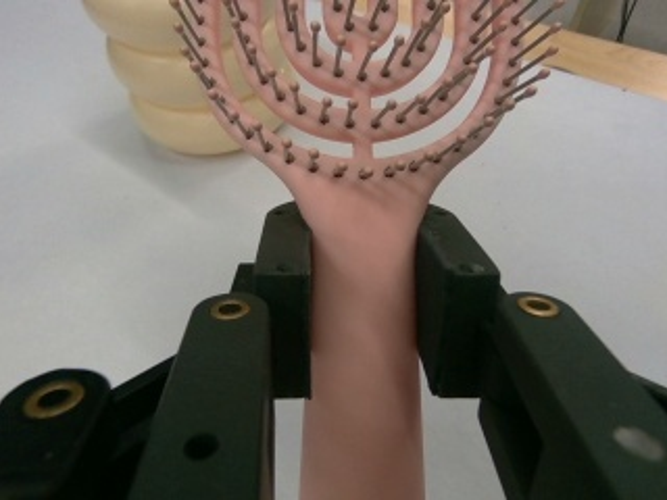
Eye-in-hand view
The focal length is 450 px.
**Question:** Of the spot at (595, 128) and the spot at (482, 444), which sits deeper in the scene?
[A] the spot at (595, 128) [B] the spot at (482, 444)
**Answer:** A

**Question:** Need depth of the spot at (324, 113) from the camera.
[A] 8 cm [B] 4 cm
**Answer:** A

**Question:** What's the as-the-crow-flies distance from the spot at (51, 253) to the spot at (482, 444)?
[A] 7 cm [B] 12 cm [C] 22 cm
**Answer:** C

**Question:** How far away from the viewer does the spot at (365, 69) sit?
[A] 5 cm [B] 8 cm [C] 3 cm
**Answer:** B

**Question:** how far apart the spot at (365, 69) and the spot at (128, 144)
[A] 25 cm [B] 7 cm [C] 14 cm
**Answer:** A

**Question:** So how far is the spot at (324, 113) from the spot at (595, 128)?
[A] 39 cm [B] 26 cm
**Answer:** B

